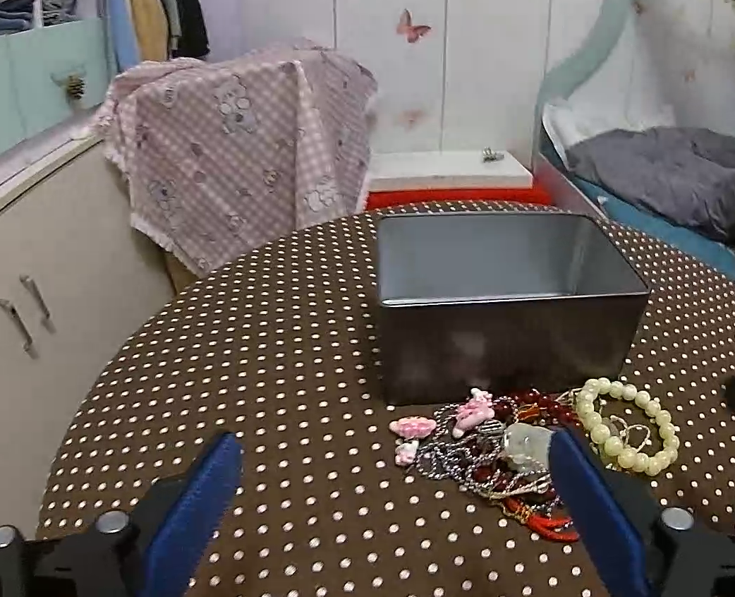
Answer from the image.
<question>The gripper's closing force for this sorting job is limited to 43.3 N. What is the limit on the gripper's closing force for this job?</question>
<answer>The closing force is limited to 43.3 N.</answer>
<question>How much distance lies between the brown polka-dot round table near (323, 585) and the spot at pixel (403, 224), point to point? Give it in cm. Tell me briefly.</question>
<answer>Roughly 20.7 cm in a straight line.</answer>
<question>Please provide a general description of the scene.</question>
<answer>The photo shows a room with a round surface covered in a brown cloth with white dots, on which an open metallic container stands beside a pile of beaded jewellery. Blue-padded gripper fingers appear at the lower edge of the view. A pink checked cloth, pale cabinets and a bed with grey bedding are visible in the background.</answer>
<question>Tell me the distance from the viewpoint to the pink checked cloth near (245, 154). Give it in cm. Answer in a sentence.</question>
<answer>It's about 89.7 cm away.</answer>
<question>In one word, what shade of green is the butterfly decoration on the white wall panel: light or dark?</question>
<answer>Red</answer>
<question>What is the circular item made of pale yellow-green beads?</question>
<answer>It is a beaded bracelet.</answer>
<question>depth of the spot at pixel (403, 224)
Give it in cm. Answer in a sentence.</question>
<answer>The depth is 27.0 cm.</answer>
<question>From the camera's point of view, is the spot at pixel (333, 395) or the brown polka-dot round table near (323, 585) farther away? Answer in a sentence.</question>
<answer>I'd go with the spot at pixel (333, 395).</answer>
